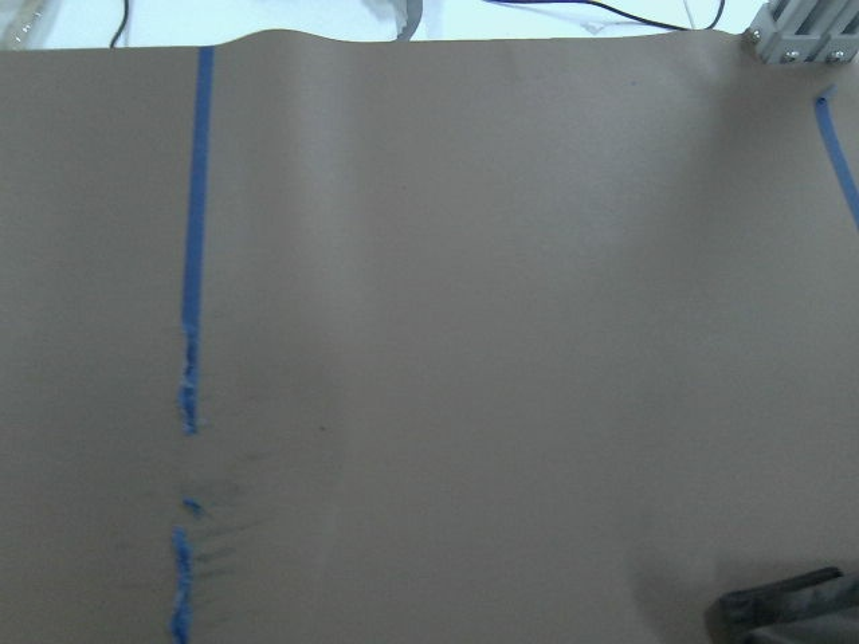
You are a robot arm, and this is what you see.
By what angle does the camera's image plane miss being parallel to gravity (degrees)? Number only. 67
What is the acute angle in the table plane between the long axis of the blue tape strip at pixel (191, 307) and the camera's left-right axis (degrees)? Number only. 85
